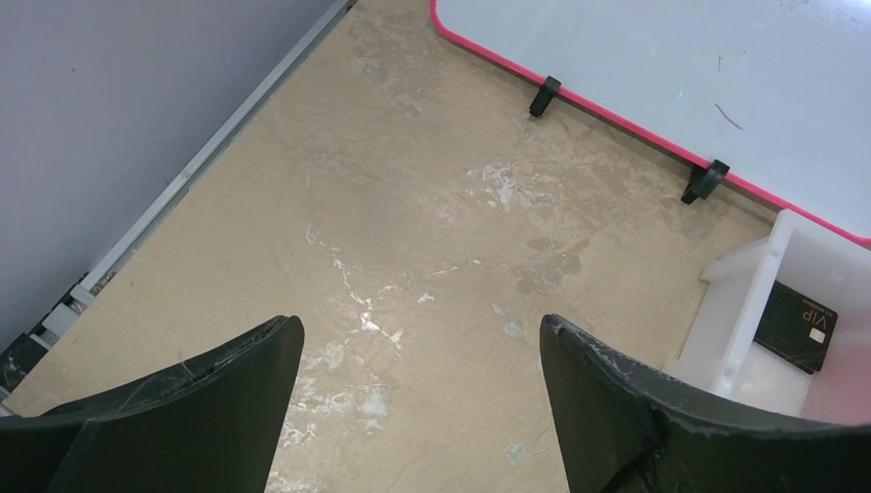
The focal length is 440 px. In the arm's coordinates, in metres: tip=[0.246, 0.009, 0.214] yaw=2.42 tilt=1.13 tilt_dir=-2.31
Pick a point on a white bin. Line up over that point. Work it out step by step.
White bin: at (805, 257)
Where the gripper would land: (421, 360)
Gap right in the image: about 0.274 m
Gap up in the image: about 0.068 m
Image right, in the arm's axes = (cos(yaw), sin(yaw)) = (cos(2.42), sin(2.42)) = (-0.751, 0.661)
Image up, in the arm's axes = (-sin(yaw), cos(yaw)) = (-0.661, -0.751)
Move = gap right * image right + gap up * image up = 0.274 * (-0.751, 0.661) + 0.068 * (-0.661, -0.751) = (-0.251, 0.130) m
New position = tip + move = (0.246, 0.009) + (-0.251, 0.130) = (-0.005, 0.139) m
Length of the move = sqrt((-0.251)^2 + 0.130^2) = 0.283 m
Already lined up (within 0.02 m)? 0.283 >= 0.02, so no
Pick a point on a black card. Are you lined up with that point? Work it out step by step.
Black card: at (796, 324)
Where the gripper would land: (421, 360)
Gap right in the image: about 0.299 m
Gap up in the image: about 0.028 m
Image right, in the arm's axes = (cos(yaw), sin(yaw)) = (cos(2.42), sin(2.42)) = (-0.751, 0.661)
Image up, in the arm's axes = (-sin(yaw), cos(yaw)) = (-0.661, -0.751)
Move = gap right * image right + gap up * image up = 0.299 * (-0.751, 0.661) + 0.028 * (-0.661, -0.751) = (-0.243, 0.177) m
New position = tip + move = (0.246, 0.009) + (-0.243, 0.177) = (0.003, 0.186) m
Length of the move = sqrt((-0.243)^2 + 0.177^2) = 0.301 m
Lined up (within 0.02 m)? 0.301 >= 0.02, so no
